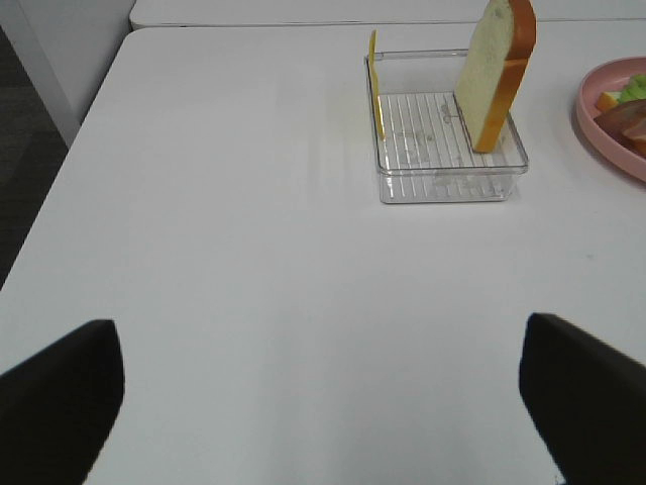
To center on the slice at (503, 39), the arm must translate right.
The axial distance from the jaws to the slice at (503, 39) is 37.2cm.
